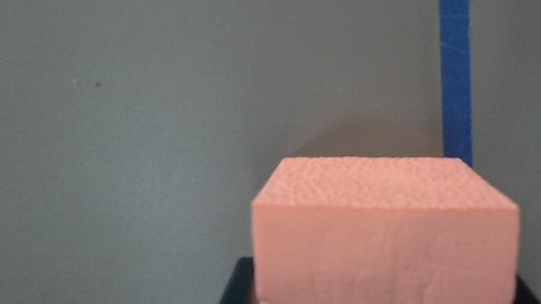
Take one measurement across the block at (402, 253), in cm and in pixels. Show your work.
Real size: about 5.9 cm
Endpoints: (253, 253), (517, 253)
Apparent size = 517 - 253 = 264 px
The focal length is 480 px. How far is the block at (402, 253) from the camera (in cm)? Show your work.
Depth = focal length * real size / apparent size = 480 * 5.9 / 264 = 10.7 cm
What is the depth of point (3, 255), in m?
0.17
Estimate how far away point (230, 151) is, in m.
0.17
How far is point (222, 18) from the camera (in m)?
0.16
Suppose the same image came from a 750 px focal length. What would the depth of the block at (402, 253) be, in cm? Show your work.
Depth = focal length * real size / apparent size = 750 * 5.9 / 264 = 16.8 cm
